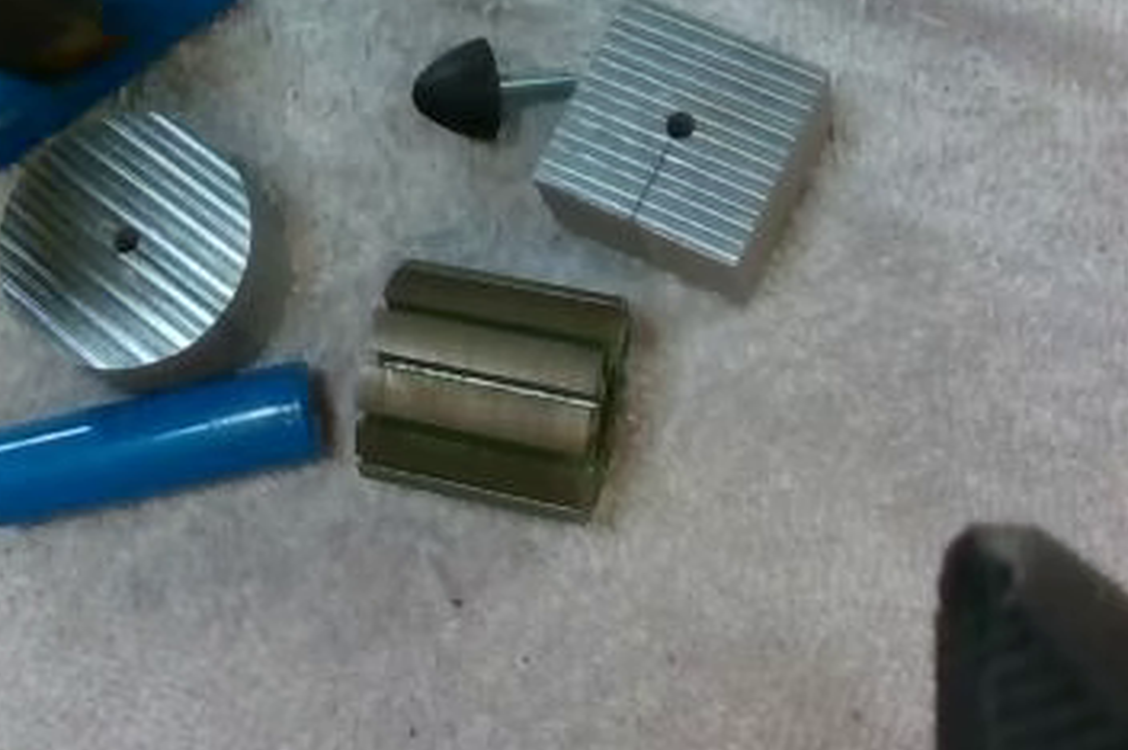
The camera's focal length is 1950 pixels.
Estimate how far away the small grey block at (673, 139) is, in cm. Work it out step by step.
True size ≈ 4.1 cm
Endpoints: (574, 97), (795, 192)
Apparent size = √((795 - 574)² + (192 - 97)²) = 241 px
Distance from the camera = focal length · true size / apparent size = 1950 · 4.1 / 241 = 33.2 cm
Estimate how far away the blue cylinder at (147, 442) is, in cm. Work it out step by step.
True size ≈ 1.7 cm
Endpoints: (137, 399), (159, 493)
Apparent size = √((159 - 137)² + (493 - 399)²) = 97 px
Distance from the camera = focal length · true size / apparent size = 1950 · 1.7 / 97 = 34.2 cm
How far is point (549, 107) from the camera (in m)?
0.37
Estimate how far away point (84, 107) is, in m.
0.39
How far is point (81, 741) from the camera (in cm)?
35.7
